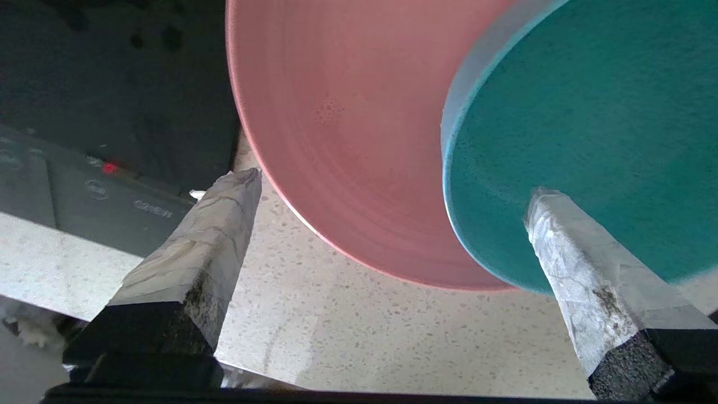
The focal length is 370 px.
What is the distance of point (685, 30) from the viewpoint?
133mm

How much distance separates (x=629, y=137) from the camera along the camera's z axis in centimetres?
15.4

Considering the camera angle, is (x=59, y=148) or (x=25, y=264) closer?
(x=59, y=148)

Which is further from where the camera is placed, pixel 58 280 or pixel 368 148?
pixel 58 280

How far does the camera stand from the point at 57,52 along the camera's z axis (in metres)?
0.160

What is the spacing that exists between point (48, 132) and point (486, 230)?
0.714 ft

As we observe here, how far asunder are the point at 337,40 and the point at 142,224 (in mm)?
155

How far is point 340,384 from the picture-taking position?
0.299 meters

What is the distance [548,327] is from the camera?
0.777 ft

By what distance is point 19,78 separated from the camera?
6.64 inches

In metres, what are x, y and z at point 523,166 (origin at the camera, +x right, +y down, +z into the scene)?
(0.073, -0.018, 0.165)

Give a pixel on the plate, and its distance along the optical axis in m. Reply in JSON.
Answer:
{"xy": [347, 141], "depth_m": 0.163}

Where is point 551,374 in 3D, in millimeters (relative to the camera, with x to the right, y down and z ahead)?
(138, 122, 263)

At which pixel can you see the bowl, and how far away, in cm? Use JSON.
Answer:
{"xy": [589, 141], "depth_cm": 15.8}

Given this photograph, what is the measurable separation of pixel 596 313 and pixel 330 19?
13.2cm

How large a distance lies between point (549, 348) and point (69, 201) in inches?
12.34

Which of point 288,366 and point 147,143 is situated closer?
point 147,143

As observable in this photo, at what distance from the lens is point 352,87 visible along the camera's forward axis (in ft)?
0.504

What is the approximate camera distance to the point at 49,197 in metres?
0.207
